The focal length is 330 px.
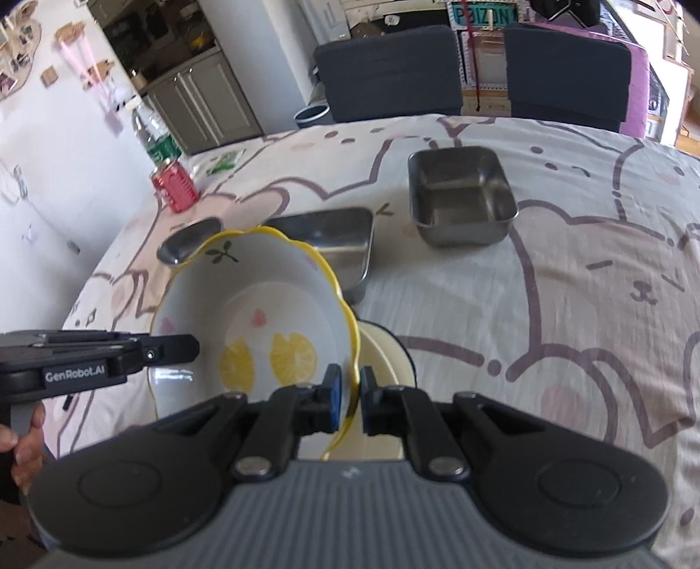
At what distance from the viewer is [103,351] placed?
130 millimetres

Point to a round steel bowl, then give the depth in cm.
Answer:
[188,241], 42.8 cm

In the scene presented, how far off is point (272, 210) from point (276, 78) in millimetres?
1952

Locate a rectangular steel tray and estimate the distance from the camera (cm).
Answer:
(333, 237), 36.3 cm

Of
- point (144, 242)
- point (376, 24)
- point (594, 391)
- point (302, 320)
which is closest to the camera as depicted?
point (302, 320)

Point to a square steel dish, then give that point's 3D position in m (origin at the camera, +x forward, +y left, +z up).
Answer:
[461,197], at (0.365, -0.135, 0.121)

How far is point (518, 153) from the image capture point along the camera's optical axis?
0.386 metres

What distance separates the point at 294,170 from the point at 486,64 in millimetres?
1687

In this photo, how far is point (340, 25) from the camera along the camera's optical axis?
1781mm

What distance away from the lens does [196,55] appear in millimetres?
1720

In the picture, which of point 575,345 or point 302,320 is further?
point 575,345

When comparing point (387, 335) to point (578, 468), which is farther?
point (387, 335)

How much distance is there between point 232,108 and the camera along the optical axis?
2.101 metres

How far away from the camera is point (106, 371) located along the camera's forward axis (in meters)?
0.128

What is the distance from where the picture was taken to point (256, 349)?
19.1 centimetres

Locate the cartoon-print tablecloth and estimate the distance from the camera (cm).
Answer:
[590, 285], 25.7 cm

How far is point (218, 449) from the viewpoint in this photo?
6.4 centimetres

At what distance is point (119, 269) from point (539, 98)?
44.61 inches

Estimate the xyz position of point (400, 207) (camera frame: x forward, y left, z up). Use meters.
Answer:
(0.382, -0.062, 0.109)

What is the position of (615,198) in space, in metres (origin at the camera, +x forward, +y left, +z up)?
(0.299, -0.341, 0.127)

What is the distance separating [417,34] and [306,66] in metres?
1.634
